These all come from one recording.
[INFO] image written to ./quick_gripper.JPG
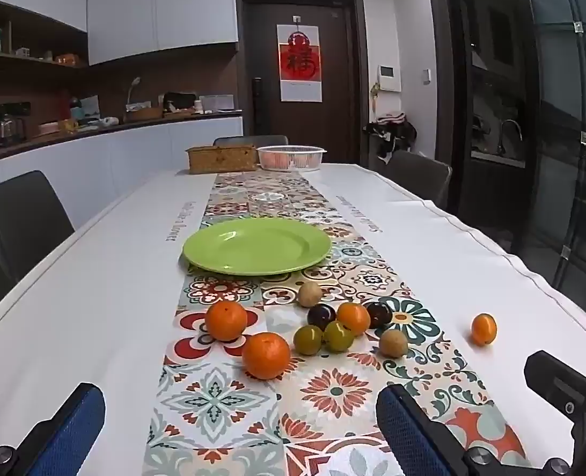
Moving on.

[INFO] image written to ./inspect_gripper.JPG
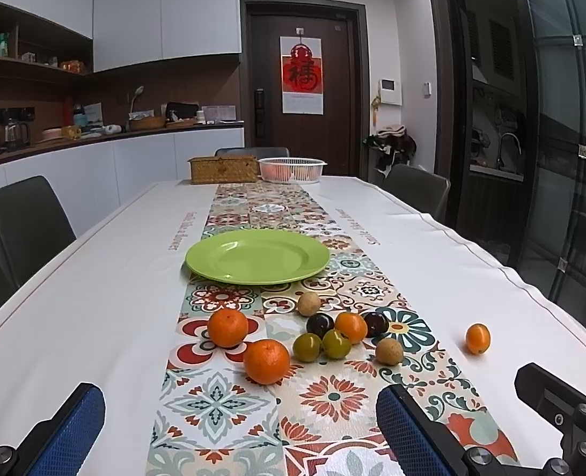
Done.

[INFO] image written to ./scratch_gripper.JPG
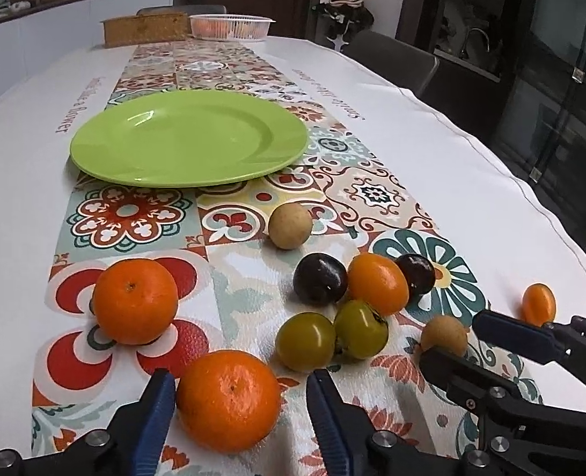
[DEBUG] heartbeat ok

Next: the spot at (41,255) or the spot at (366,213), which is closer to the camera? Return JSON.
{"answer": "spot at (41,255)"}

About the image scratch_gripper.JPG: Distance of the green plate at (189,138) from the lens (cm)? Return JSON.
{"answer_cm": 29.4}

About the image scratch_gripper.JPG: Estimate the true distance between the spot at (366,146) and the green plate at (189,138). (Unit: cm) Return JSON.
{"answer_cm": 19.2}

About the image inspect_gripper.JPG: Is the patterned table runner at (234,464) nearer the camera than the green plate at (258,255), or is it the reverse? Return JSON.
{"answer": "patterned table runner"}

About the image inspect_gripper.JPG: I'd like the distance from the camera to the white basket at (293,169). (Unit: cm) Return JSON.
{"answer_cm": 122.5}

